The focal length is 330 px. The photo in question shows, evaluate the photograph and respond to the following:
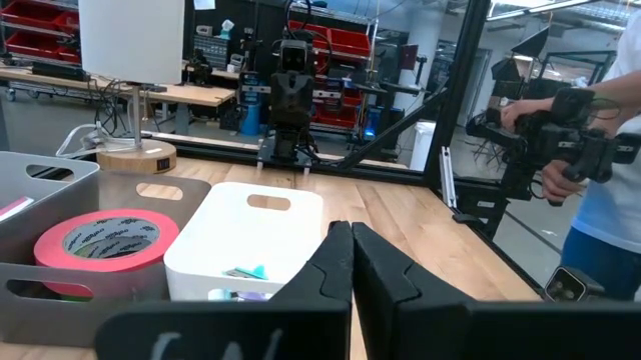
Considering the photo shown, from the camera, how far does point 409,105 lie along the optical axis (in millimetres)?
4521

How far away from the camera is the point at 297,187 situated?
678 millimetres

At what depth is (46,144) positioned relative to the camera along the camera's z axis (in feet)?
9.36

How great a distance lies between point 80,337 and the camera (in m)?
0.26

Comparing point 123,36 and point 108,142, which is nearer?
point 123,36

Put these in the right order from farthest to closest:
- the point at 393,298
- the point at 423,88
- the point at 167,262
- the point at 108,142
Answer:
the point at 423,88
the point at 108,142
the point at 167,262
the point at 393,298

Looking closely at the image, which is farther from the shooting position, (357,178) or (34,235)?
(357,178)

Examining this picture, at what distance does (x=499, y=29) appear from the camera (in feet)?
16.30

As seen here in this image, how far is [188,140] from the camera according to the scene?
81.8cm

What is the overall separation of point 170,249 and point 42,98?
16.456 feet

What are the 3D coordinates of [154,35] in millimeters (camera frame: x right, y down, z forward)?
(-286, -251, 545)

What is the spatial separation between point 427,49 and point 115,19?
445.5cm

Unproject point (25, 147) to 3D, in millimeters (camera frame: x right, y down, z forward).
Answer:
(-2537, -307, 2733)

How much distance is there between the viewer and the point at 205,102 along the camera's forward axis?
2.00 m

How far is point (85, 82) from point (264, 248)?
2149 mm

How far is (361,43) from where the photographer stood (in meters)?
4.56

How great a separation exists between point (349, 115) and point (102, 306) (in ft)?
15.98
